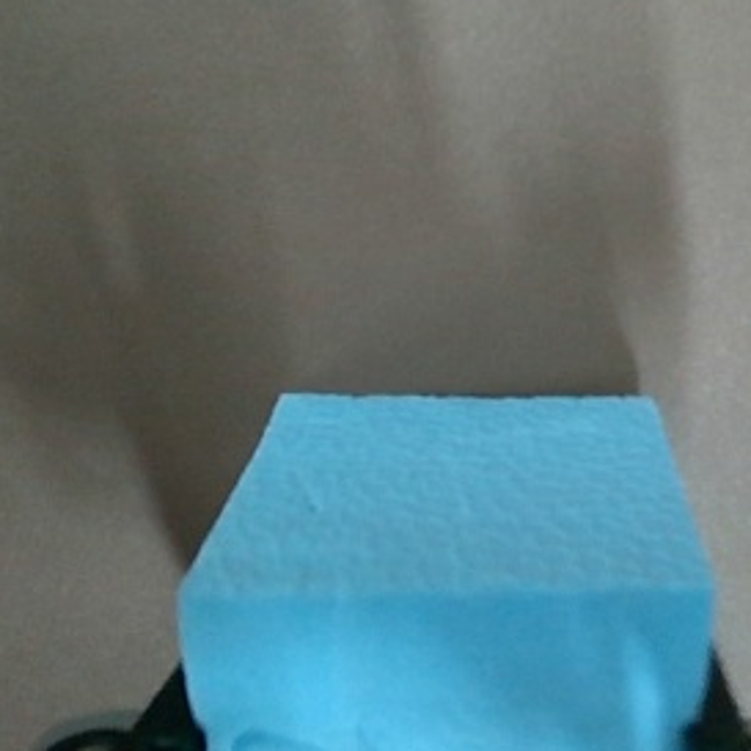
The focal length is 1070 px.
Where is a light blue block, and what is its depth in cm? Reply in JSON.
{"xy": [447, 598], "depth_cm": 11.9}
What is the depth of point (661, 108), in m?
0.160
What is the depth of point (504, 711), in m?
0.123
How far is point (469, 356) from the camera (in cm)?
16.8
